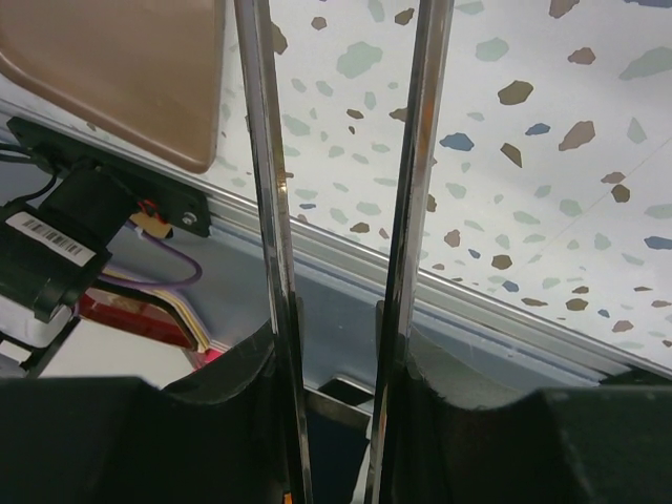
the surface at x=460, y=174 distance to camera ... 25 centimeters.
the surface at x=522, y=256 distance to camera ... 29 centimeters.
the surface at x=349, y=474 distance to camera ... 109 centimeters.
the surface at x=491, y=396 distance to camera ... 4 centimeters.
